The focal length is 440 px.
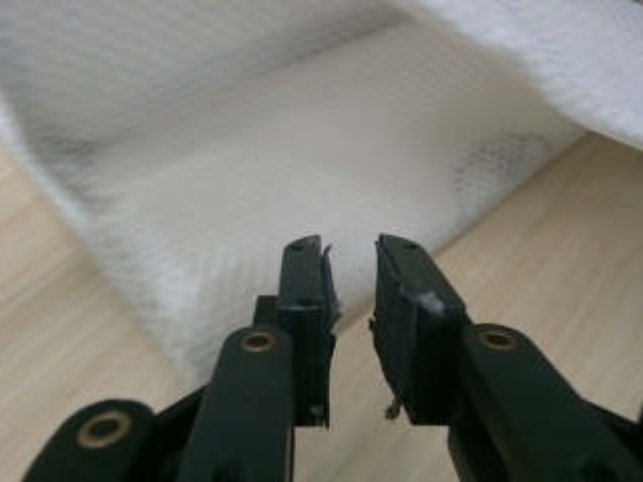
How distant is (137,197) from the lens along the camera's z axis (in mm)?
149

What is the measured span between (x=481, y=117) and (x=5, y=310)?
0.20m

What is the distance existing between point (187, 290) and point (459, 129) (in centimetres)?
13.2

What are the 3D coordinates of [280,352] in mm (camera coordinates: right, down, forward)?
(-6, 17, 67)

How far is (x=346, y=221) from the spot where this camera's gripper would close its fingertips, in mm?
53

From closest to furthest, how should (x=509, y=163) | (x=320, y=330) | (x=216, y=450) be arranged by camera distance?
1. (x=216, y=450)
2. (x=320, y=330)
3. (x=509, y=163)

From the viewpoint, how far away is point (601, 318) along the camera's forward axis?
16.4cm

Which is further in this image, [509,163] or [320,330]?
[509,163]

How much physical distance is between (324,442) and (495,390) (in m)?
0.09

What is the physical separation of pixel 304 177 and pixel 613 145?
0.15 metres

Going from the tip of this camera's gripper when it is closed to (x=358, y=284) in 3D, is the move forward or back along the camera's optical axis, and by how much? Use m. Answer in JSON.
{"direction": "forward", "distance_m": 0.037}

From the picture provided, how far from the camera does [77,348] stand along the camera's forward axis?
0.14m

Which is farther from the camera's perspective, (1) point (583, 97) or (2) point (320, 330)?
(1) point (583, 97)

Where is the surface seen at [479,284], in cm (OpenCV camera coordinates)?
(6.0, 1.6, 16.6)

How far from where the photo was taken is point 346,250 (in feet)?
0.51

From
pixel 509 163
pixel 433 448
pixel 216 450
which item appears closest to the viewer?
pixel 216 450

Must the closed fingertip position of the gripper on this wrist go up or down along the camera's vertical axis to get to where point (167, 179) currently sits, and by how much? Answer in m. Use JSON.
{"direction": "up", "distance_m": 0.029}

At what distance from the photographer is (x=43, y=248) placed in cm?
15.3

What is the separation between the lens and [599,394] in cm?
14.8

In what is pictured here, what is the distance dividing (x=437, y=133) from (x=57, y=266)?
157 mm

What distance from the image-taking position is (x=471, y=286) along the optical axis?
0.542ft

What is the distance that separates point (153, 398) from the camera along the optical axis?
0.12 metres

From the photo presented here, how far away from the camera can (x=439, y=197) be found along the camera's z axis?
0.17 meters

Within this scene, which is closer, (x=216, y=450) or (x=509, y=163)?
(x=216, y=450)

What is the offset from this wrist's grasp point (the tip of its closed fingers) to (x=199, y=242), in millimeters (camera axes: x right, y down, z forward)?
(-49, -6, 33)

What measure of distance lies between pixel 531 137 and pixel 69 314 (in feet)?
0.65

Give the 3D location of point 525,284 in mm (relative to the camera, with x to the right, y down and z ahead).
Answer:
(78, 17, 168)
